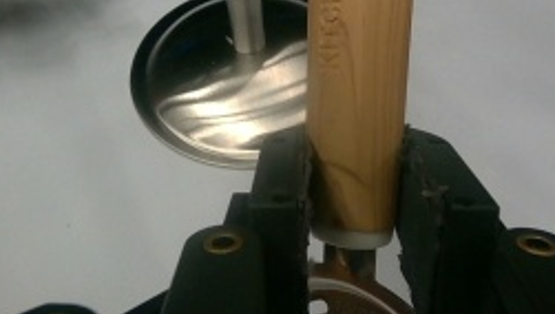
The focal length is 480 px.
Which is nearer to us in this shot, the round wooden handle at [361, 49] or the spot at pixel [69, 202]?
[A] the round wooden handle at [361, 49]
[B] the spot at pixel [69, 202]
A
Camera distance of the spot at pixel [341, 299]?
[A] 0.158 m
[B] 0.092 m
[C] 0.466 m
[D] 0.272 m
B
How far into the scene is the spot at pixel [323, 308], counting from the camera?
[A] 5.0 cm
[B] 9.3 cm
B
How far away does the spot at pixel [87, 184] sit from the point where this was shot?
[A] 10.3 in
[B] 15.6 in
A
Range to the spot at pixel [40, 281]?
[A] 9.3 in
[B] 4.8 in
A
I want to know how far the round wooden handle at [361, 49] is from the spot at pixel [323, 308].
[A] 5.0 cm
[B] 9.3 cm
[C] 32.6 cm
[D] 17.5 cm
A
